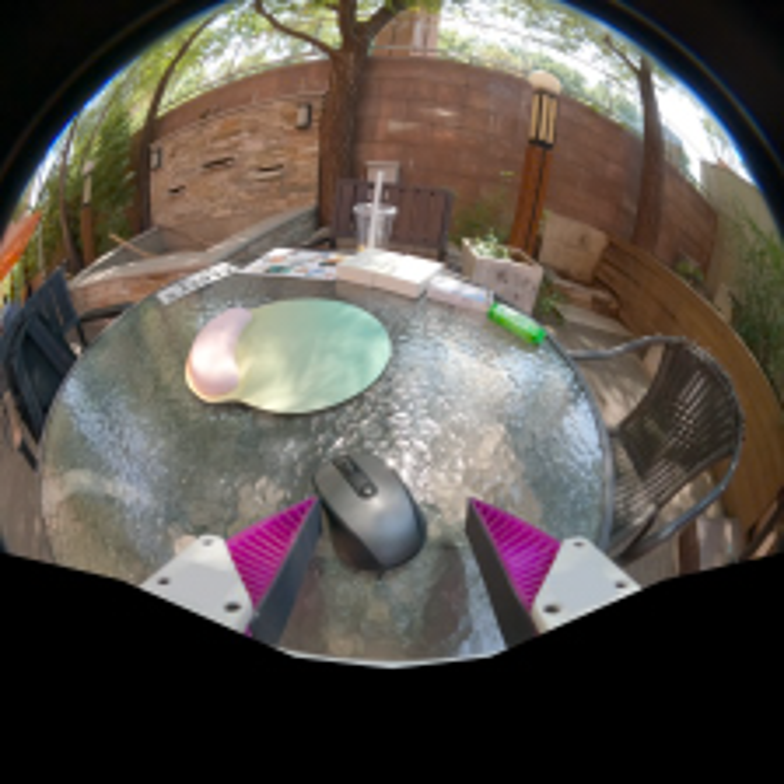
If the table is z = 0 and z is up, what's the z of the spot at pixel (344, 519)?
30 mm

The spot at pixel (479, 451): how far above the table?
0 mm

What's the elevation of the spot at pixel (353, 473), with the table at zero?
29 mm

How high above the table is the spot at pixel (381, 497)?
32 mm

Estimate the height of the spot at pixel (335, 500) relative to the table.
29 mm

